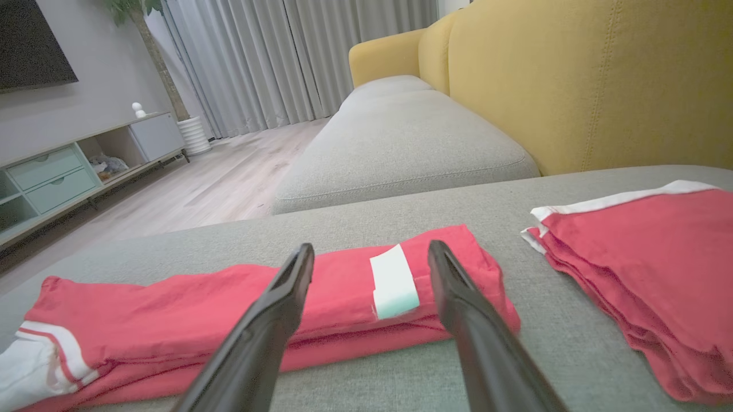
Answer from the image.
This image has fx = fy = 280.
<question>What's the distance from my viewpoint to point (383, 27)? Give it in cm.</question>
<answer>Point (383, 27) sits about 301.8 centimeters away.</answer>
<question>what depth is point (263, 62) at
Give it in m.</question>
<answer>Its depth is about 3.214 meters.</answer>
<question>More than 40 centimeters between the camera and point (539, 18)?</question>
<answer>yes</answer>
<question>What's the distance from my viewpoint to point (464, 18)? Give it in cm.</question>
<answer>Roughly 106.1 centimeters from the viewpoint.</answer>
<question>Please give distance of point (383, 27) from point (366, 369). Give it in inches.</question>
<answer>About 143.4 inches.</answer>
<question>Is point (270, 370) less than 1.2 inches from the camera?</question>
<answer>no</answer>
